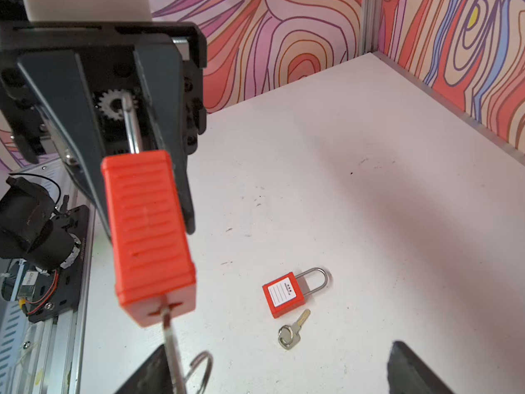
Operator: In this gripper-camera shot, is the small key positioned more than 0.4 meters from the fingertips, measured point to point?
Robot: no
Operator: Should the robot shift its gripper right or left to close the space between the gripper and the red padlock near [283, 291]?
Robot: right
